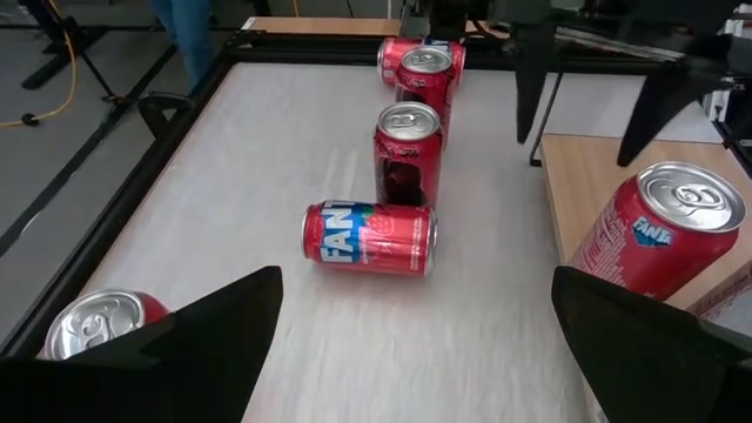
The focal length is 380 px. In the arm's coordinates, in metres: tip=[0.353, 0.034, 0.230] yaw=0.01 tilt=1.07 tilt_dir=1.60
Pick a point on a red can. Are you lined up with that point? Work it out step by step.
Red can: pixel (370, 235)
Spot straight below the gripper: below the image
Gap right in the image: about -0.023 m
Gap up in the image: about 0.151 m
Image right, in the arm's axes = (cos(yaw), sin(yaw)) = (cos(0.01), sin(0.01)) = (1.000, 0.010)
Image up, in the arm's axes = (-sin(yaw), cos(yaw)) = (-0.010, 1.000)
Move = gap right * image right + gap up * image up = -0.023 * (1.000, 0.010) + 0.151 * (-0.010, 1.000) = (-0.025, 0.151) m
Target = tip + move = (0.353, 0.034) + (-0.025, 0.151) = (0.328, 0.185) m
Distance to move = sqrt((-0.025)^2 + 0.151^2) = 0.153 m
Lined up (within 0.02 m)? 0.153 >= 0.02, so no
